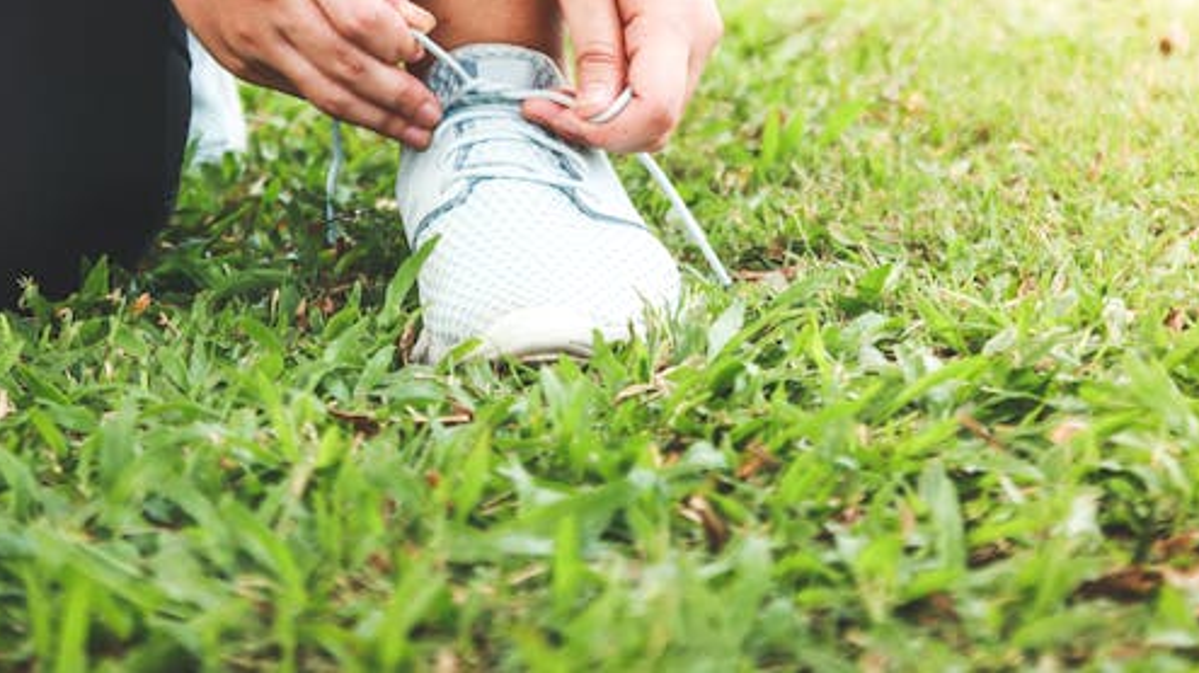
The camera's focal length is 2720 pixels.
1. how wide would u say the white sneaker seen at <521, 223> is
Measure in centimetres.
8.1 cm
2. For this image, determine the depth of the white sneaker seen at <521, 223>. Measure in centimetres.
98.5 cm
